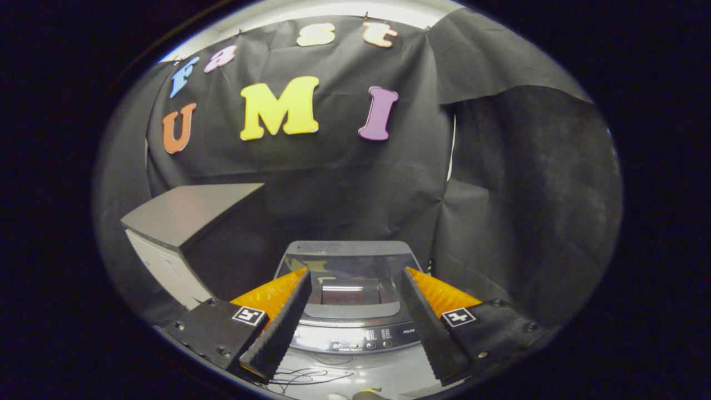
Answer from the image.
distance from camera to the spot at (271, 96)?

56.8 cm

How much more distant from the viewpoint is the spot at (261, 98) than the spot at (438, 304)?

47.4 cm

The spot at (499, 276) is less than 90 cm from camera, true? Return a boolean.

true

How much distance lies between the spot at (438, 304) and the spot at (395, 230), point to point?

89.9 cm

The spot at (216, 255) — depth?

21.1 cm

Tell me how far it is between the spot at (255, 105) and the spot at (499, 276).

134.7 cm

